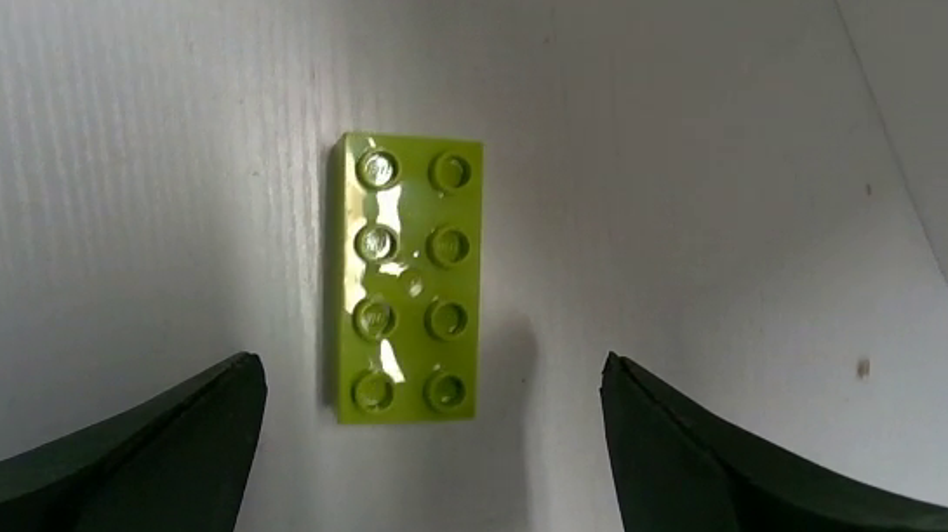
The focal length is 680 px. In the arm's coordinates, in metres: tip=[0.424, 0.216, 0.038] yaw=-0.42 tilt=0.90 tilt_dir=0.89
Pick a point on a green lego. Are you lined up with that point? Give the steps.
Green lego: pixel (411, 190)
Going straight down, the gripper lands at: (428, 369)
Offset right in the image ~ -0.005 m
Offset up in the image ~ 0.040 m
Image right, in the arm's axes = (cos(yaw), sin(yaw)) = (cos(-0.42), sin(-0.42)) = (0.913, -0.408)
Image up, in the arm's axes = (-sin(yaw), cos(yaw)) = (0.408, 0.913)
Move = offset right * image right + offset up * image up = -0.005 * (0.913, -0.408) + 0.040 * (0.408, 0.913) = (0.012, 0.039) m
Goal = tip + move = (0.424, 0.216) + (0.012, 0.039) = (0.436, 0.255) m
Length of the move = sqrt(0.012**2 + 0.039**2) = 0.041 m
Lined up (within 0.02 m)? 0.041 >= 0.02, so no
